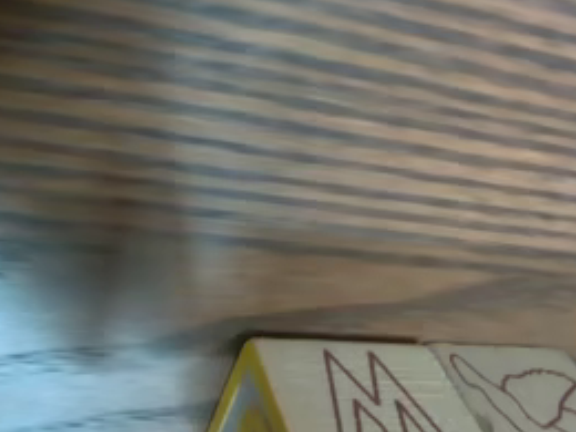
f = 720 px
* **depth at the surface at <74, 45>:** 3 in
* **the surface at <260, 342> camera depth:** 4 in
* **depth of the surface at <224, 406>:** 4 in
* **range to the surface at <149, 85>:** 3 in
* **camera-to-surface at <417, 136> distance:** 4 in
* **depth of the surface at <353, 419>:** 4 in
